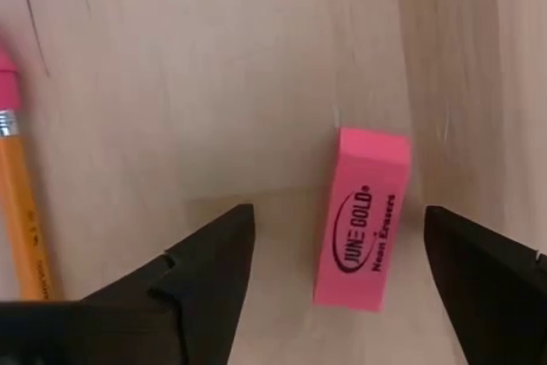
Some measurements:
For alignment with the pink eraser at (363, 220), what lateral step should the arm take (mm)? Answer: 4 millimetres to the right.
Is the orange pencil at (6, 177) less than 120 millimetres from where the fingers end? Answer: Yes.
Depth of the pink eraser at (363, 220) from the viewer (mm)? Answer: Approximately 98 millimetres.
